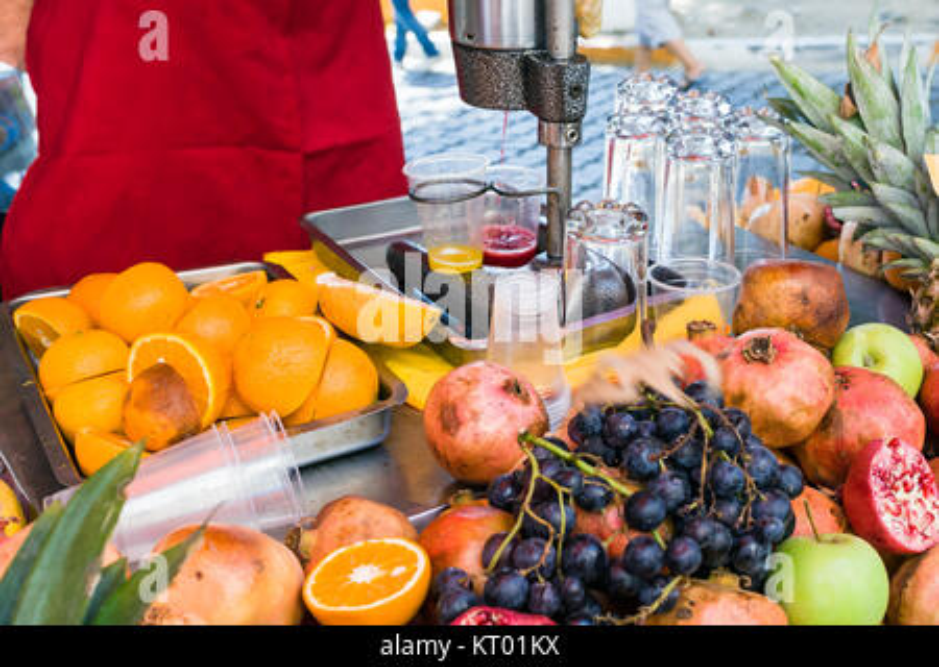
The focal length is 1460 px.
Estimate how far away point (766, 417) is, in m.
0.937
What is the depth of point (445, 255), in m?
1.355
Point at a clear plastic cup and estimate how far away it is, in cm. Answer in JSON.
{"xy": [211, 486], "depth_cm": 92.1}
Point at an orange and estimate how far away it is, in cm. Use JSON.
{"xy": [368, 584], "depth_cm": 81.8}
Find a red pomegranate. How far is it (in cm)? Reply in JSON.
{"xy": [858, 424], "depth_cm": 95.4}
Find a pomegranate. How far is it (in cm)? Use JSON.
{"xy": [720, 607], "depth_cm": 78.1}
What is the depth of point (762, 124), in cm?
139.8
